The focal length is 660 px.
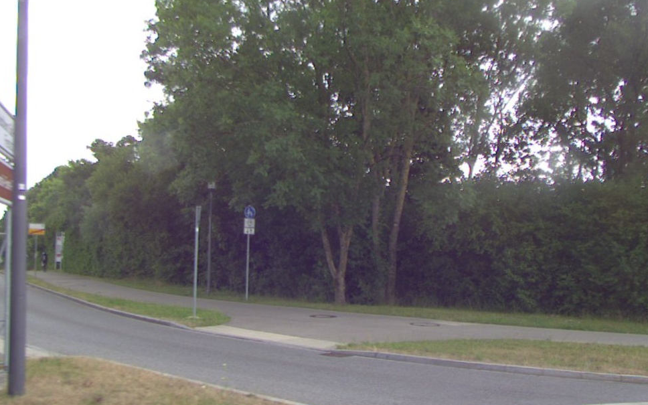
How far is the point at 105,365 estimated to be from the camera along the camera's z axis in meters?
7.86

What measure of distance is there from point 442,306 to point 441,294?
2.49 metres

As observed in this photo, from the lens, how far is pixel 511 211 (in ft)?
73.2

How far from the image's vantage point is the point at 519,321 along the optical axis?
1779 centimetres

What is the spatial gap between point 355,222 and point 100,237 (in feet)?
65.4

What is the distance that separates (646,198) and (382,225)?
10058 millimetres

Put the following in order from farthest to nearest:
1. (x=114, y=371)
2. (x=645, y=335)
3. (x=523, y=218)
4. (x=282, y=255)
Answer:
(x=282, y=255)
(x=523, y=218)
(x=645, y=335)
(x=114, y=371)

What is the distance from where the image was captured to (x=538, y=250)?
813 inches

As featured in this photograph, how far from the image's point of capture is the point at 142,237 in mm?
32781

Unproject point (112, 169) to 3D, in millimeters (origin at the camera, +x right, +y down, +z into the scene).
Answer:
(-11139, -1633, 34741)

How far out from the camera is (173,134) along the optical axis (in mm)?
17742

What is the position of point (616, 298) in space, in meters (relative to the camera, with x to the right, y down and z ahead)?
(8.52, 2.71, 19.59)

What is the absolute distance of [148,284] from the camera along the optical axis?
30.3 m

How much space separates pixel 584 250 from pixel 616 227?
119 centimetres

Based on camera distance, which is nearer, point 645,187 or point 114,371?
point 114,371

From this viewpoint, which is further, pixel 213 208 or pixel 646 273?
pixel 213 208

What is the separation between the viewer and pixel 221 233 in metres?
26.8

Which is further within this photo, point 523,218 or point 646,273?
point 523,218

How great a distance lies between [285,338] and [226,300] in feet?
28.8

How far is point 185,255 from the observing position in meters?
30.9

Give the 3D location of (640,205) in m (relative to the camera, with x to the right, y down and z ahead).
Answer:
(8.81, 0.12, 19.02)

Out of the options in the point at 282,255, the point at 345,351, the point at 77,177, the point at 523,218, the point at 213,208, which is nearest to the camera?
the point at 345,351

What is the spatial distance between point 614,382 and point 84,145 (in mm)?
48784
